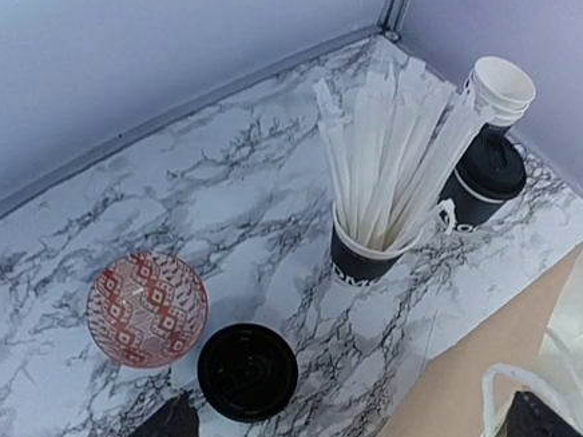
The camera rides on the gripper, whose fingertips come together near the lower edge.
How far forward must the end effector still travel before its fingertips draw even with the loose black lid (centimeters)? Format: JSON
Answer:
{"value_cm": 22.0}
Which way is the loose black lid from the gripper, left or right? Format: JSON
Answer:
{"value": "left"}
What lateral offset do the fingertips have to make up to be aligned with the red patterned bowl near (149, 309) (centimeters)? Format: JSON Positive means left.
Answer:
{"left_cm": 20.5}
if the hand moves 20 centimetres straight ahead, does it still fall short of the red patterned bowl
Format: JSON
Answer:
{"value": true}
